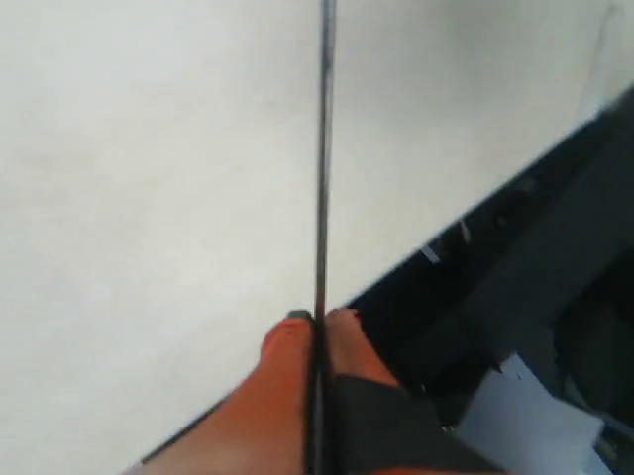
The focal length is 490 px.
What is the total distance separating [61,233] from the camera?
17.7 centimetres

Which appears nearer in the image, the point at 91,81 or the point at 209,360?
the point at 91,81

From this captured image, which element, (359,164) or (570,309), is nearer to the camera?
(359,164)

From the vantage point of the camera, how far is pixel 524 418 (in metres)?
0.309

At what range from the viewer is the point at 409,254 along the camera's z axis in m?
0.277

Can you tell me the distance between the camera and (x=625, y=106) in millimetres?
326

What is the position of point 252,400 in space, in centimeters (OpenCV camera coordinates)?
(-1.0, 2.9, 7.7)

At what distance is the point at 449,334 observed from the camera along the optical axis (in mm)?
405

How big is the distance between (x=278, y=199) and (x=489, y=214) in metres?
0.184

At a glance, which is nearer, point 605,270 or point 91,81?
point 91,81

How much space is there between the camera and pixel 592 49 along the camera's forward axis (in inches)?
11.90

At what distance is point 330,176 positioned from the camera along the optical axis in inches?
9.09

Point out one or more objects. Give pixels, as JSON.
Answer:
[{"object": "skewer", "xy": [324, 148]}]

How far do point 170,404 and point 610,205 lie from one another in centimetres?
31.3

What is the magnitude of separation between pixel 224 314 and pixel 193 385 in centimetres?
3.7

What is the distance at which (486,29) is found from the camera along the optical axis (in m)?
0.252

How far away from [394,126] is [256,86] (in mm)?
77

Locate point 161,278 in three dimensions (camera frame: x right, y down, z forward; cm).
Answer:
(-6.4, 2.6, 20.2)
